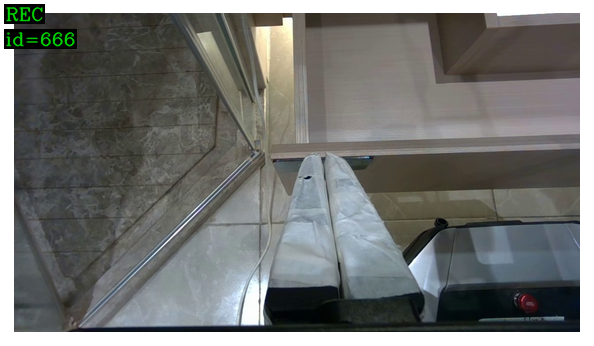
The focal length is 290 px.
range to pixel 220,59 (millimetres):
445
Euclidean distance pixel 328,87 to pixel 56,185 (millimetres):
723
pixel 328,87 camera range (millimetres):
497
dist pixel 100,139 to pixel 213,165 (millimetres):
313
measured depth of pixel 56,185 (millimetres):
721
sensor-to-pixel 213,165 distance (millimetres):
723
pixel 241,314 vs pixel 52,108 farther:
pixel 52,108
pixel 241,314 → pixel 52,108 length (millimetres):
747
